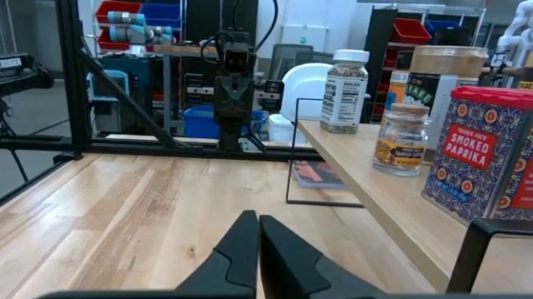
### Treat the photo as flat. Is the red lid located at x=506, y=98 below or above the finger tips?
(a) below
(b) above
(b) above

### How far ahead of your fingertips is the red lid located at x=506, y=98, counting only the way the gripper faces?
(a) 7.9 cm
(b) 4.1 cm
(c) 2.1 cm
(a) 7.9 cm

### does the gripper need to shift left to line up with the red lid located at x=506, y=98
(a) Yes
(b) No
(b) No

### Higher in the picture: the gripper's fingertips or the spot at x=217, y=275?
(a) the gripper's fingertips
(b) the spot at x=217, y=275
(a) the gripper's fingertips

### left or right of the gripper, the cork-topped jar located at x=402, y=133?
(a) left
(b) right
(b) right

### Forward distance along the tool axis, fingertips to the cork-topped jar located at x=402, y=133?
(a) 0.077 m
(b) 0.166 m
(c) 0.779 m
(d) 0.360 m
(b) 0.166 m

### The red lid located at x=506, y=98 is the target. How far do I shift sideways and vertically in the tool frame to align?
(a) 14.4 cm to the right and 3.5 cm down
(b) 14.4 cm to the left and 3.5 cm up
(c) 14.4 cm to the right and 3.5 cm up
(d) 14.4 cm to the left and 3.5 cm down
(c) 14.4 cm to the right and 3.5 cm up

